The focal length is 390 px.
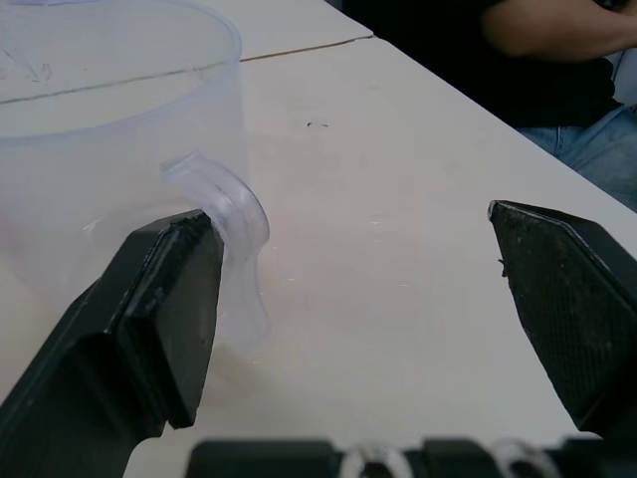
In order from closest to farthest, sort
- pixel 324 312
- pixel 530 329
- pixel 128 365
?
pixel 128 365, pixel 530 329, pixel 324 312

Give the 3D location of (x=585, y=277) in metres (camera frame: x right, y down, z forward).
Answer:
(0.044, 0.007, 0.064)

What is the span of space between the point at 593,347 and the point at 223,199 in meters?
0.08

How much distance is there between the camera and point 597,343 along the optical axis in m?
0.06

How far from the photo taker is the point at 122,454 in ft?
0.20

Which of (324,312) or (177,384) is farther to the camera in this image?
(324,312)

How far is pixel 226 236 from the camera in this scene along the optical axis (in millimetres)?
88

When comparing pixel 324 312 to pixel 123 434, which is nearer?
pixel 123 434

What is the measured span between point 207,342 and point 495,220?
75 millimetres

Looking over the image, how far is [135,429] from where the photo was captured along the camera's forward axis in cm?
6.3

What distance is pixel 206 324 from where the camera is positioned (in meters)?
0.08

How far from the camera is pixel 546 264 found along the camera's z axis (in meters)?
0.07

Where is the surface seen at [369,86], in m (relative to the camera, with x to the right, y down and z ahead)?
(0.039, -0.116, 0.305)

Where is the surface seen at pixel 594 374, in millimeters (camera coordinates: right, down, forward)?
(44, 22, 61)

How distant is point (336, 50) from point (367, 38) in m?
0.05

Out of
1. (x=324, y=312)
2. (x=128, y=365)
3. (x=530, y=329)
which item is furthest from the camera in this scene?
(x=324, y=312)

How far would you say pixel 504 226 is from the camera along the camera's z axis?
0.307 ft

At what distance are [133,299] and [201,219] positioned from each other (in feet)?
0.09

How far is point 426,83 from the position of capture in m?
0.32

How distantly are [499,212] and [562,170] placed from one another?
18.2cm

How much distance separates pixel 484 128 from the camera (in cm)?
27.4
